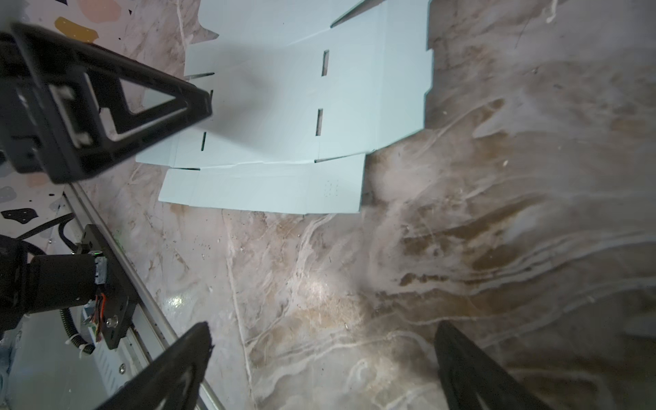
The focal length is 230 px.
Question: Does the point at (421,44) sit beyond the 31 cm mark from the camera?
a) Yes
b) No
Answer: b

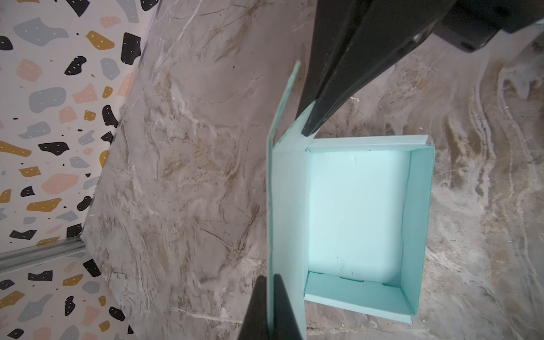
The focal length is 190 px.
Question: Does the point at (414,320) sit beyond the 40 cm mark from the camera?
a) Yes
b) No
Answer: b

